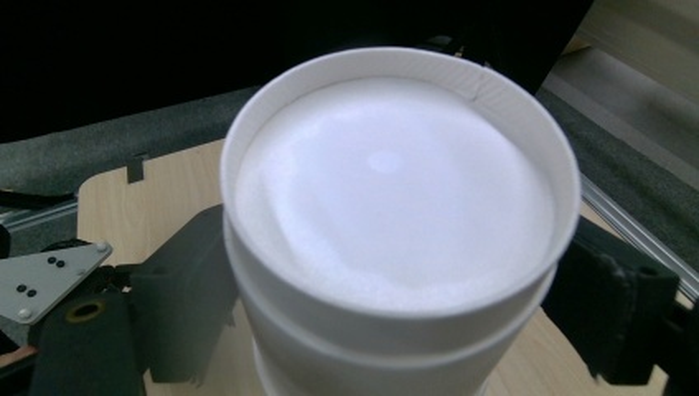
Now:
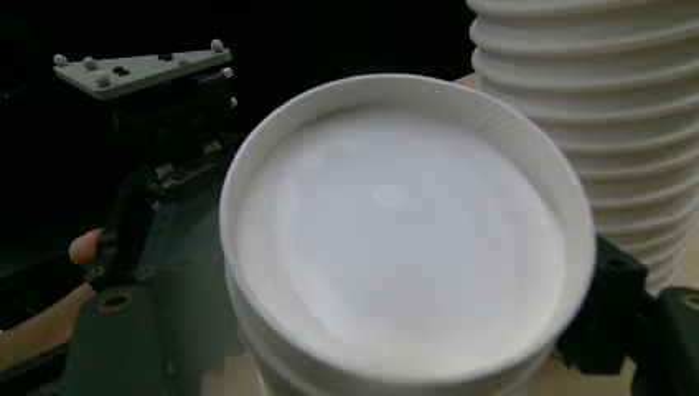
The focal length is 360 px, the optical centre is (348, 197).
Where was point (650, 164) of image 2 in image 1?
out of view
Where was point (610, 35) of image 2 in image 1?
out of view
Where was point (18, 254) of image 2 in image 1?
out of view
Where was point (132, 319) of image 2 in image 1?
on the gripper
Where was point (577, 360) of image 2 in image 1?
on the gripper
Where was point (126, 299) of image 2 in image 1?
on the gripper
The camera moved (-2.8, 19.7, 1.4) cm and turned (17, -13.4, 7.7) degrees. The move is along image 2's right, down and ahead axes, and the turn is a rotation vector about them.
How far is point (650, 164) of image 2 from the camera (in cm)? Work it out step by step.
Same point in image 1: out of view, so can't triangulate
Depth by eye ≈ 12.5 cm
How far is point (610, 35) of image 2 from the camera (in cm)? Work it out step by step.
Same point in image 1: out of view, so can't triangulate
Depth by eye ≈ 10.5 cm
